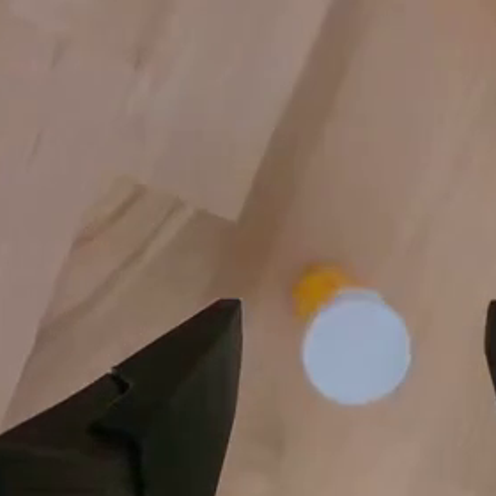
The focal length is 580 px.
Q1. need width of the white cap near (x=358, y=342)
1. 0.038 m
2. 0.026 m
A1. 2

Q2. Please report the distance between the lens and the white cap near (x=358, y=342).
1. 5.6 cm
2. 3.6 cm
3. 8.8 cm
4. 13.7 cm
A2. 4

